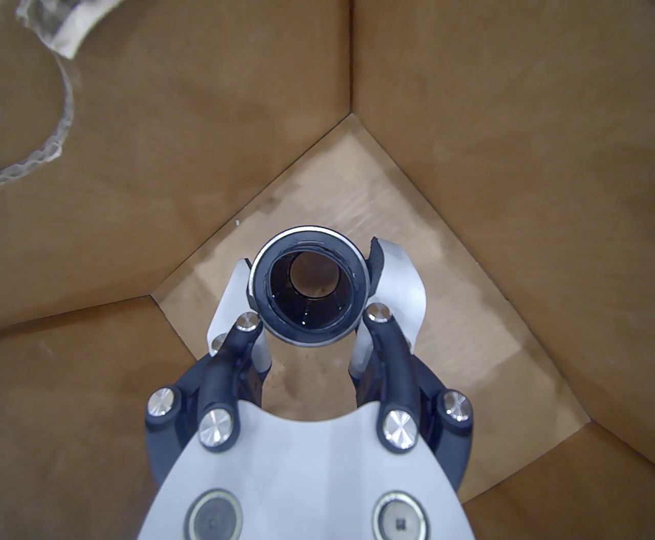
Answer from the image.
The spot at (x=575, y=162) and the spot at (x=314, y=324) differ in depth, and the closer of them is the spot at (x=575, y=162).
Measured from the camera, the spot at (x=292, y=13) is 8 centimetres away.
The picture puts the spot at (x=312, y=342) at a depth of 11 centimetres.
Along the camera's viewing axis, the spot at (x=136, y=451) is 12 centimetres out.
